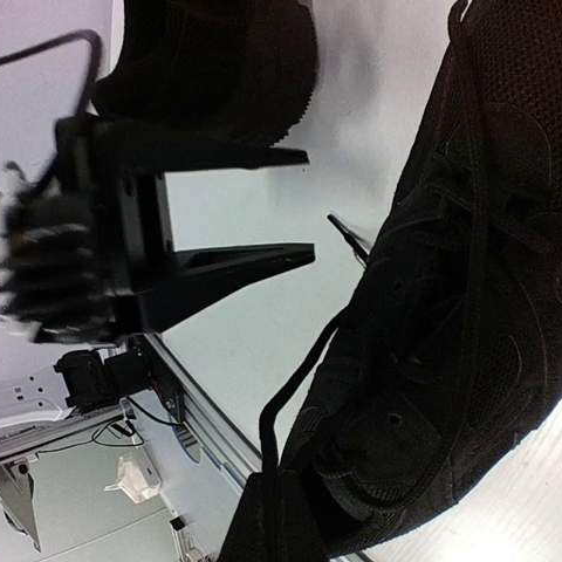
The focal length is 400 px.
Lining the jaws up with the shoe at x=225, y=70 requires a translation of 2.7 centimeters to the left and 10.1 centimeters up.
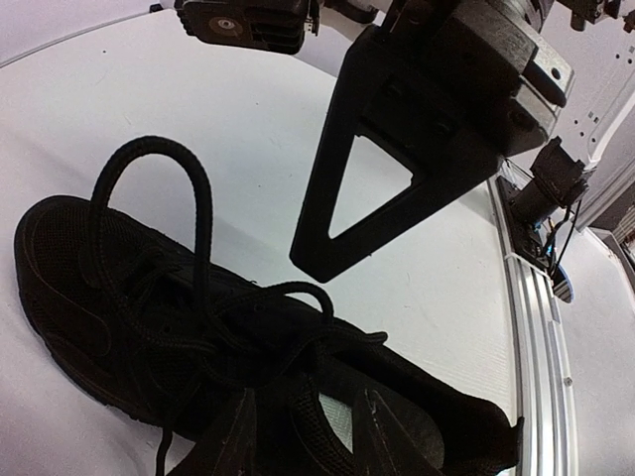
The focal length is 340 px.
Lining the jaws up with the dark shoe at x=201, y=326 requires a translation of 4.0 centimeters to the left and 0.4 centimeters up.
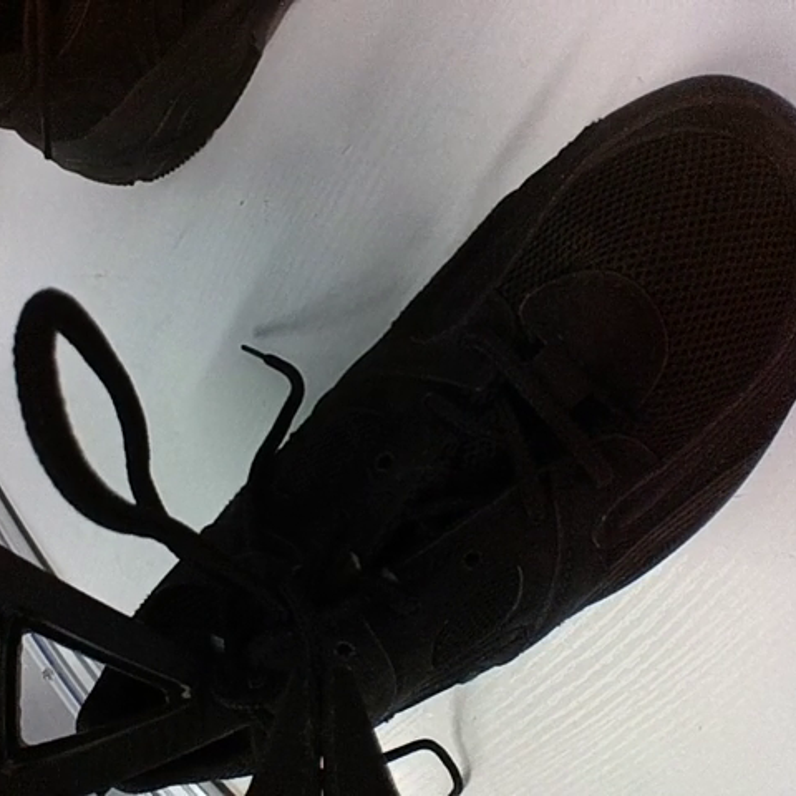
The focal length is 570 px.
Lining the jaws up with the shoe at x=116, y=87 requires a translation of 7.8 centimeters to the left and 11.0 centimeters up.
